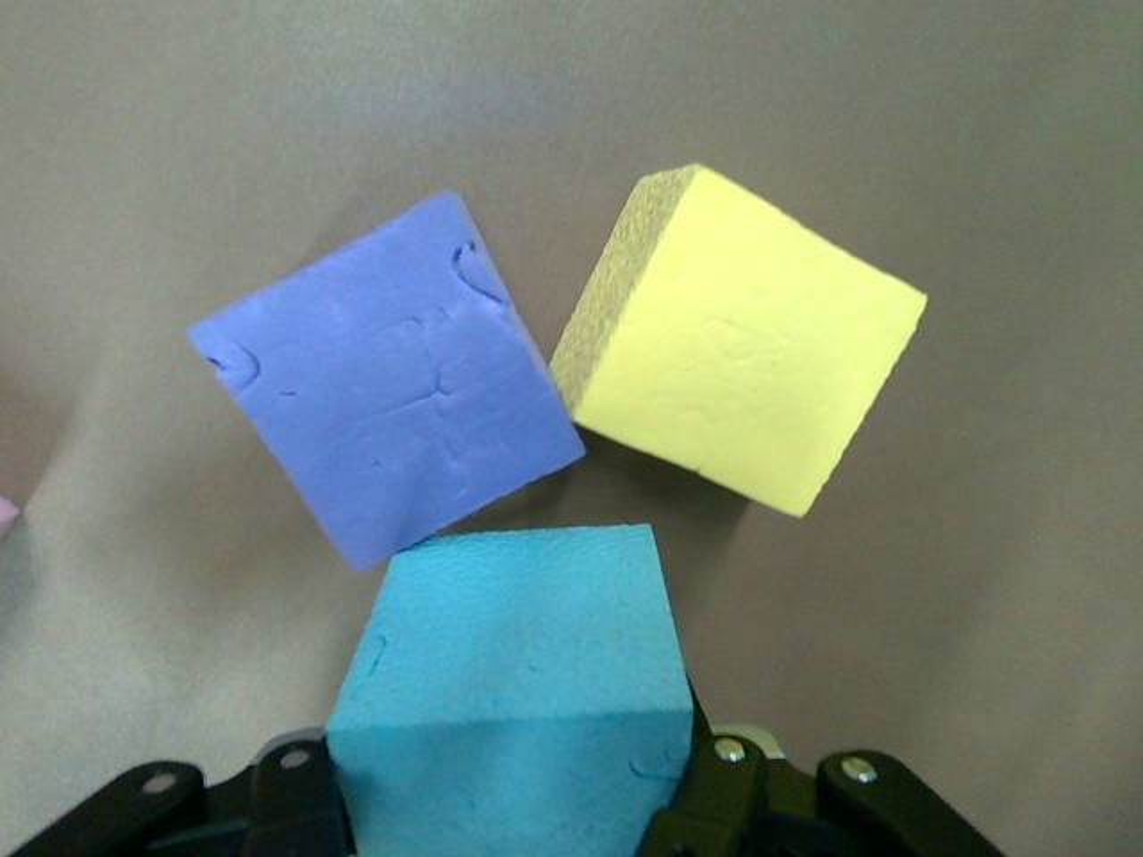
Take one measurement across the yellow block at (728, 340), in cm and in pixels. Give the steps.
Actual size ≈ 5.7 cm
Endpoints: (661, 458), (796, 222)
Size in the image = √((796 − 661)² + (458 − 222)²) = 272 px
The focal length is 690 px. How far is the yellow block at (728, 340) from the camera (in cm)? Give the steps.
Depth = focal length × actual size / size in the image = 690 × 5.7 / 272 = 14.5 cm
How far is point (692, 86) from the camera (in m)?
0.186
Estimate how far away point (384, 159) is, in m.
0.182
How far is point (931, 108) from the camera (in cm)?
19.5
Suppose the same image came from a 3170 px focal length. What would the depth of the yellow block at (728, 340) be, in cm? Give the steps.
Depth = focal length × actual size / size in the image = 3170 × 5.7 / 272 = 66.4 cm
